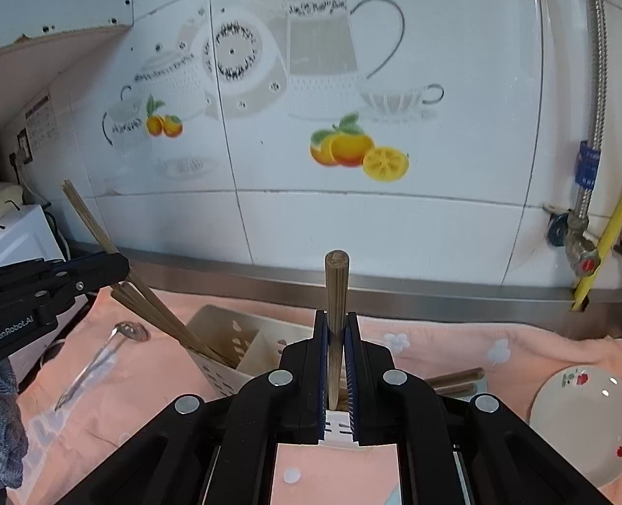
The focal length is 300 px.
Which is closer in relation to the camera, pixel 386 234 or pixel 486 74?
pixel 486 74

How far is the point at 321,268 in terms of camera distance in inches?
14.90

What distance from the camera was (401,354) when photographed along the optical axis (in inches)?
14.80

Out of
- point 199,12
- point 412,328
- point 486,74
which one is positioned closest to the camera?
point 486,74

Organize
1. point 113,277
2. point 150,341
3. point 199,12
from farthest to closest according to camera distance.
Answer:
point 150,341 → point 199,12 → point 113,277

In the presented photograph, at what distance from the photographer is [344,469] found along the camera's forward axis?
0.27 metres

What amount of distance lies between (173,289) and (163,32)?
383mm

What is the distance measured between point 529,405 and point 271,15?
53.4cm

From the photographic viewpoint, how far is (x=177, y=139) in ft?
1.08

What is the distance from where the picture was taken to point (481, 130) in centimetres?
22.9

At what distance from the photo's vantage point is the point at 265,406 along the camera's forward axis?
0.226ft

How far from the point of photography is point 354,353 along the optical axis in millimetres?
94

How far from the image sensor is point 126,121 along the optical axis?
0.33 metres

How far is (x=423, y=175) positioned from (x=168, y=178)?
1.053ft

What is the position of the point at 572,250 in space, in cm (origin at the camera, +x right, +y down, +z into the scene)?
(25.2, 0.0, 20.8)

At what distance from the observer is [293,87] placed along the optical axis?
0.26m

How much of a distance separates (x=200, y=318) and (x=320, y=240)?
164 millimetres

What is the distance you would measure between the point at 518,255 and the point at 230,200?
35.3 centimetres

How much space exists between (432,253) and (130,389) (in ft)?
1.52

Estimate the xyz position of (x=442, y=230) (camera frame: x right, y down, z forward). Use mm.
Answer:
(141, -24, 301)

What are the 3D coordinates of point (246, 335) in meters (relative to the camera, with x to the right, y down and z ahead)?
(-0.070, 0.090, 0.309)

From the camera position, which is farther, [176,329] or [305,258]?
[305,258]
